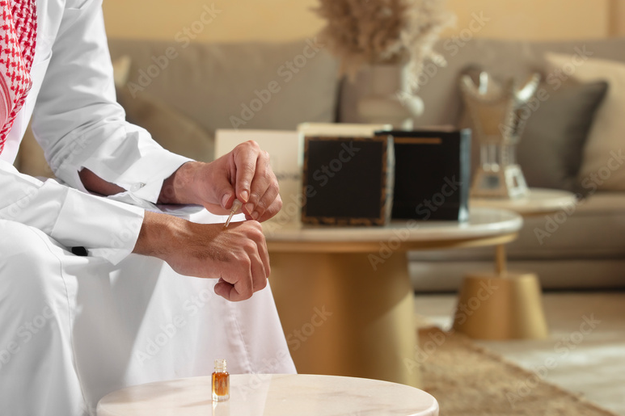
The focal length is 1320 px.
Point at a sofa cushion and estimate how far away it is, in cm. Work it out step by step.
Location: (236, 81)
Opposite edges: (111, 55), (336, 92)
Size in the image = sqrt((336 - 111)^2 + (92 - 55)^2) = 228 px
True size ≈ 57.9 cm
Depth = focal length * true size / size in the image = 1320 * 57.9 / 228 = 335.2 cm
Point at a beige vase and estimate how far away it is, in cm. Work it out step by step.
Location: (389, 98)
Opposite edges: (372, 65), (406, 130)
Size in the image = sqrt((406 - 372)^2 + (130 - 65)^2) = 73 px
True size ≈ 14.6 cm
Depth = focal length * true size / size in the image = 1320 * 14.6 / 73 = 264.0 cm
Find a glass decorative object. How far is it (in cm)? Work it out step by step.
Location: (497, 132)
Opposite edges: (494, 79), (499, 197)
Size in the image = sqrt((499 - 494)^2 + (197 - 79)^2) = 118 px
True size ≈ 25.2 cm
Depth = focal length * true size / size in the image = 1320 * 25.2 / 118 = 281.9 cm
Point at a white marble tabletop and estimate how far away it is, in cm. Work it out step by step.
Location: (269, 410)
Opposite edges: (97, 413), (437, 410)
Size in the image = sqrt((437 - 97)^2 + (413 - 410)^2) = 340 px
True size ≈ 35.9 cm
Depth = focal length * true size / size in the image = 1320 * 35.9 / 340 = 139.4 cm
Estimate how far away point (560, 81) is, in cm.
338.3
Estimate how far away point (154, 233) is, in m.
1.498
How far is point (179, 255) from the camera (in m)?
1.490
